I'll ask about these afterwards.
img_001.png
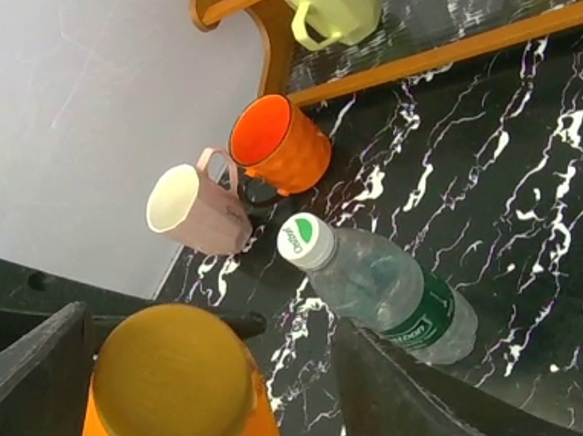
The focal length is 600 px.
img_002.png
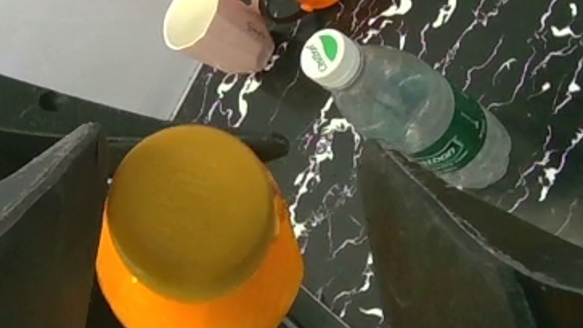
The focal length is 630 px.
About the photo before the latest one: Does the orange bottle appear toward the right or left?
Left.
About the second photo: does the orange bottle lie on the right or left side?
Left.
